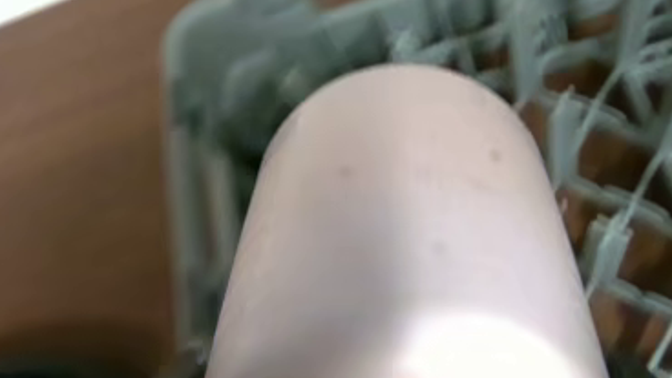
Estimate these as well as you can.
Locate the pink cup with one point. (402, 278)
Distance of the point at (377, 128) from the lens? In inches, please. approx. 4.1 inches
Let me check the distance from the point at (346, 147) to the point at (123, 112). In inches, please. approx. 14.5 inches
